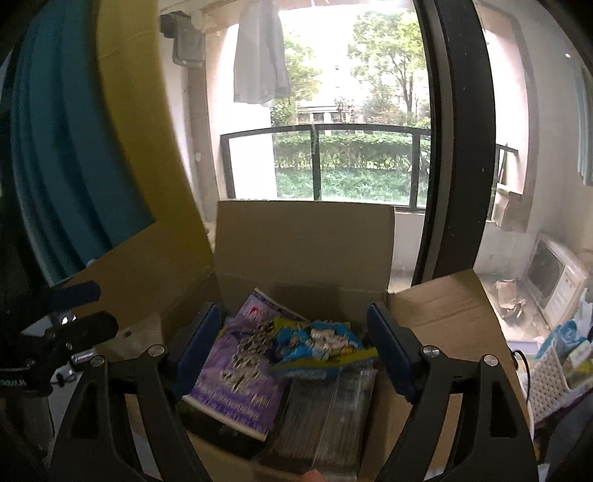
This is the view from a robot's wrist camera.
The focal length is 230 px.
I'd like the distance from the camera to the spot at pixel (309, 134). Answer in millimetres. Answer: 1587mm
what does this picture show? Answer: a gripper is held over a cardboard box with a few packages inside, in front of a glass door leading to a balcony with greenery outside.
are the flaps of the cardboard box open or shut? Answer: they're open
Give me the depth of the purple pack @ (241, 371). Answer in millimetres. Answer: 213mm
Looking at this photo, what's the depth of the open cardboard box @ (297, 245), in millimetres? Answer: 339mm
